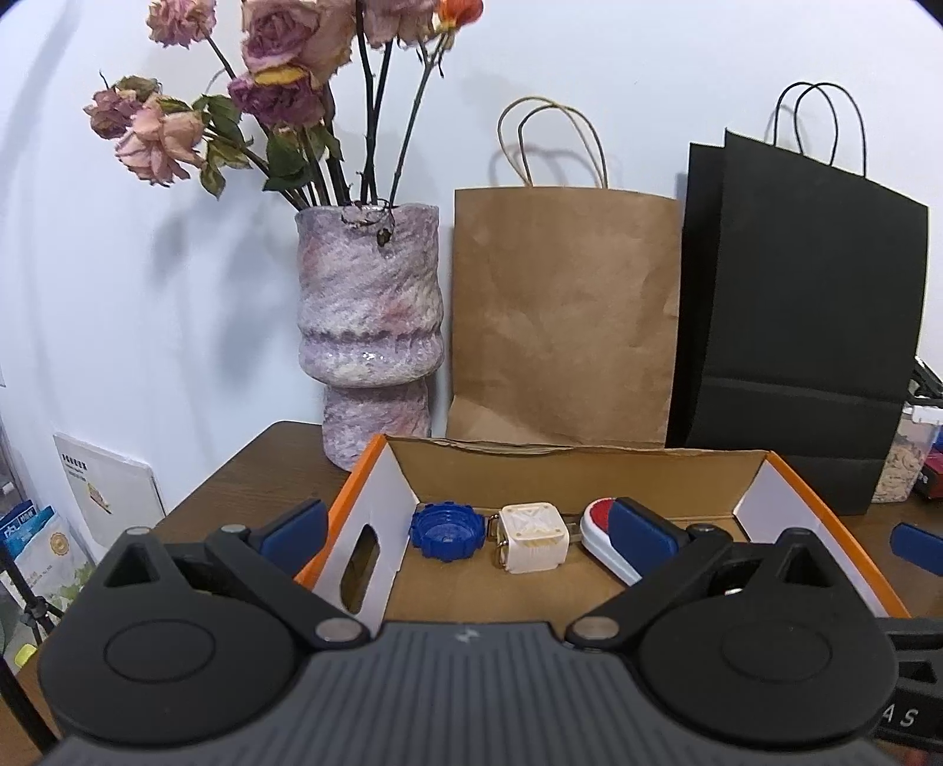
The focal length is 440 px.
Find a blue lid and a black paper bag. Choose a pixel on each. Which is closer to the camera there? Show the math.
Blue lid: pixel (447, 533), depth: about 29.6 cm
Black paper bag: pixel (803, 261), depth: about 26.7 cm
Compare the depths: 26.7 < 29.6
Answer: black paper bag
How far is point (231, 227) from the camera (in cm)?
45.2
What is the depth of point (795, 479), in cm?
26.5
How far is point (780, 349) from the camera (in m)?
0.292
